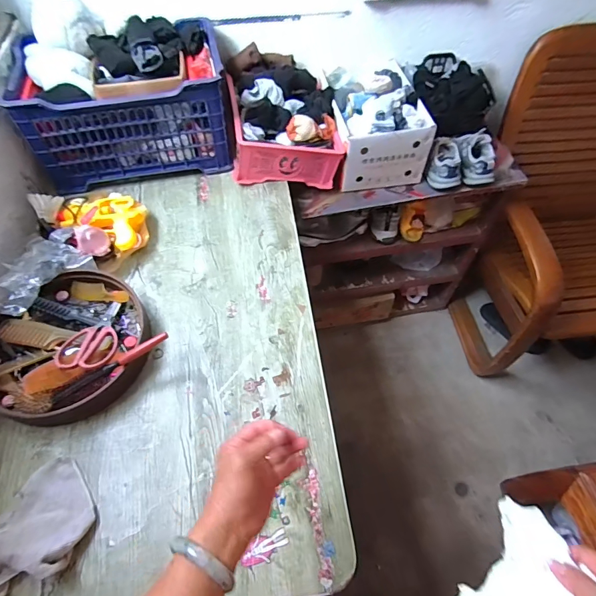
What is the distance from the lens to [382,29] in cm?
104.4

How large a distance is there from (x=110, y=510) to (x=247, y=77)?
964mm

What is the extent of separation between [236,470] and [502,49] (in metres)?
1.320

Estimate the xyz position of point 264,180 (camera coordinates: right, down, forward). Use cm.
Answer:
(-8.6, -29.1, 98.3)

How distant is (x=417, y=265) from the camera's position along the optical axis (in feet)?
4.753

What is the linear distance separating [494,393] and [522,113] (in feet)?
3.119

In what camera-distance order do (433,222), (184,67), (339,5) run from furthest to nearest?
(433,222)
(339,5)
(184,67)

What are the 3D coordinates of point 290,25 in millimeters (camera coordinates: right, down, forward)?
(-21, -681, 1015)

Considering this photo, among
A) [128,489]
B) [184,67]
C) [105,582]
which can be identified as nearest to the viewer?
[105,582]

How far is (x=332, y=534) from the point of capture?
540 millimetres

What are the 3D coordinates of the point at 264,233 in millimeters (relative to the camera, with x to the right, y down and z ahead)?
(-78, -145, 893)

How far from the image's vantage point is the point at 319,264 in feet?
4.526

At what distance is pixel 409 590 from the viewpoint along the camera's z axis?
1082 mm

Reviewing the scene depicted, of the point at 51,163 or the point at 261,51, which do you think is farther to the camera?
the point at 261,51

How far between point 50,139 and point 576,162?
1678 mm

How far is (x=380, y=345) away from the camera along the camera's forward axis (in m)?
1.568

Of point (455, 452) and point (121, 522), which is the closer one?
point (121, 522)

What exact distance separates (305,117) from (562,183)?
1159mm

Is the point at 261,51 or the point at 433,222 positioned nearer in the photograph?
the point at 261,51

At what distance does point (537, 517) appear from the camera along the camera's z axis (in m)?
0.420

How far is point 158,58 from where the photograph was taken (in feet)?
2.829

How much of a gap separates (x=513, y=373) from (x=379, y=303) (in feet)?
1.843

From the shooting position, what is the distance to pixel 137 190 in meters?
0.960
